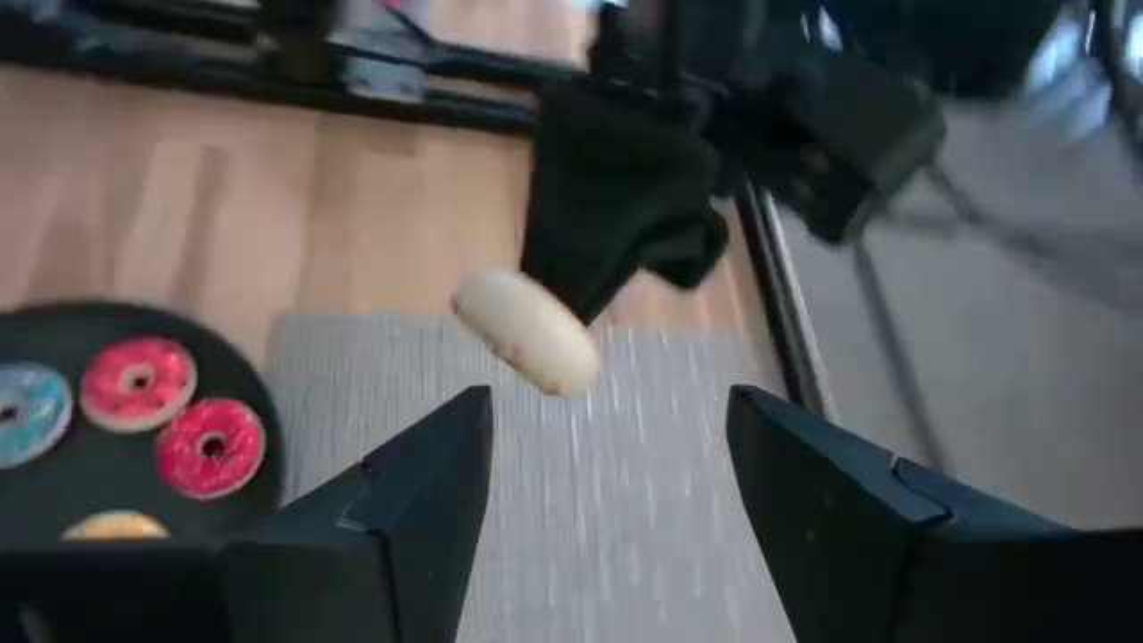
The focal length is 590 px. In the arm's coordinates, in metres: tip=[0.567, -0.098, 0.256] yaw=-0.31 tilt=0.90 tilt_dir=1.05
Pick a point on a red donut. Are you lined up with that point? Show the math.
Red donut: pixel (211, 440)
Going straight down, the gripper lands at: (473, 573)
Offset right in the picture ≈ -0.144 m
Offset up in the picture ≈ 0.058 m
Picture right, in the arm's axes = (cos(yaw), sin(yaw)) = (cos(-0.31), sin(-0.31)) = (0.952, -0.305)
Picture up, in the arm's axes = (-sin(yaw), cos(yaw)) = (0.305, 0.952)
Move = offset right × picture right + offset up × picture up = -0.144 × (0.952, -0.305) + 0.058 × (0.305, 0.952) = (-0.119, 0.099) m
Target = tip + move = (0.567, -0.098) + (-0.119, 0.099) = (0.448, 0.001) m
Length of the move = √((-0.119)² + 0.099²) = 0.155 m
Lined up (within 0.02 m)? 0.155 ≥ 0.02, so no
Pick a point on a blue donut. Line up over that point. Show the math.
Blue donut: pixel (33, 386)
Going straight down, the gripper lands at: (473, 573)
Offset right in the picture ≈ -0.228 m
Offset up in the picture ≈ 0.075 m
Picture right, in the arm's axes = (cos(yaw), sin(yaw)) = (cos(-0.31), sin(-0.31)) = (0.952, -0.305)
Picture up, in the arm's axes = (-sin(yaw), cos(yaw)) = (0.305, 0.952)
Move = offset right × picture right + offset up × picture up = -0.228 × (0.952, -0.305) + 0.075 × (0.305, 0.952) = (-0.194, 0.141) m
Target = tip + move = (0.567, -0.098) + (-0.194, 0.141) = (0.373, 0.043) m
Length of the move = √((-0.194)² + 0.141²) = 0.240 m
Already lined up (within 0.02 m)? 0.240 ≥ 0.02, so no
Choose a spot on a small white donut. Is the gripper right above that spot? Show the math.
Small white donut: pixel (506, 306)
Going straight down, the gripper lands at: (473, 573)
Offset right in the picture ≈ -0.019 m (measured in the arm's xy plane; from this camera angle, the point appears right of the landing spot)
Offset up in the picture ≈ 0.045 m
Picture right, in the arm's axes = (cos(yaw), sin(yaw)) = (cos(-0.31), sin(-0.31)) = (0.952, -0.305)
Picture up, in the arm's axes = (-sin(yaw), cos(yaw)) = (0.305, 0.952)
Move = offset right × picture right + offset up × picture up = -0.019 × (0.952, -0.305) + 0.045 × (0.305, 0.952) = (-0.004, 0.049) m
Target = tip + move = (0.567, -0.098) + (-0.004, 0.049) = (0.563, -0.049) m
Length of the move = √((-0.004)² + 0.049²) = 0.049 m
Lined up (within 0.02 m)? 0.049 ≥ 0.02, so no
